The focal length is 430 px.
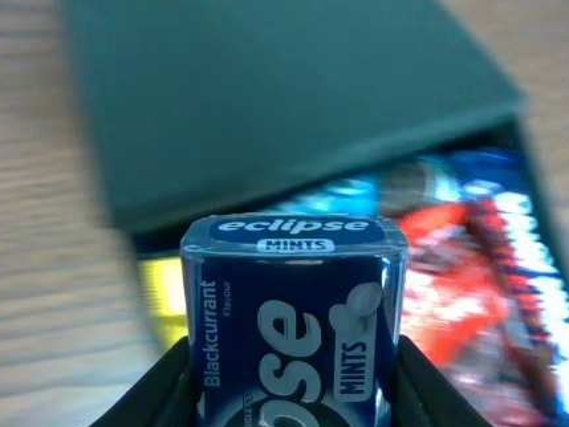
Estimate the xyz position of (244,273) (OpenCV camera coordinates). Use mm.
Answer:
(-6, 10, 70)

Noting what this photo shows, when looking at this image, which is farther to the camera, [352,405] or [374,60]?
[374,60]

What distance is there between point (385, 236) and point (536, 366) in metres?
0.17

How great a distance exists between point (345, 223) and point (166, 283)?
0.420 ft

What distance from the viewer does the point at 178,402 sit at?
0.07 m

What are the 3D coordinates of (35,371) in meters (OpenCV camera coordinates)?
(-0.129, 0.082, 0.224)

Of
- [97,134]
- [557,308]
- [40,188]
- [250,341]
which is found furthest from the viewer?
[40,188]

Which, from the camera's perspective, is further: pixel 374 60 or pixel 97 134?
pixel 374 60

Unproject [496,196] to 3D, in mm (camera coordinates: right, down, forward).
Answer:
(101, -8, 203)

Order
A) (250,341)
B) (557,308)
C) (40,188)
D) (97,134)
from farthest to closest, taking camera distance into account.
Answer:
(40,188)
(557,308)
(97,134)
(250,341)

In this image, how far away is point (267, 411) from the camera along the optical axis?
74 millimetres

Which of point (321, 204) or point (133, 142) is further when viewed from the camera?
point (321, 204)

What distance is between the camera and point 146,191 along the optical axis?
6.83 inches

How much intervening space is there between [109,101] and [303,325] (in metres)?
0.15

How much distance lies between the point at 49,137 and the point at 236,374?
0.701 feet

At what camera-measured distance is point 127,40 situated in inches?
7.54

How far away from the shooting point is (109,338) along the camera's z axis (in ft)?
0.77

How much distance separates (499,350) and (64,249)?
22.4 centimetres

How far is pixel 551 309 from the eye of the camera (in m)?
0.19

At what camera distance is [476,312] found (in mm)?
199

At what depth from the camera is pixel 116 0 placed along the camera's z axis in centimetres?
20.0

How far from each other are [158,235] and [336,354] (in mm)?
132

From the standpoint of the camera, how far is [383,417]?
75 millimetres
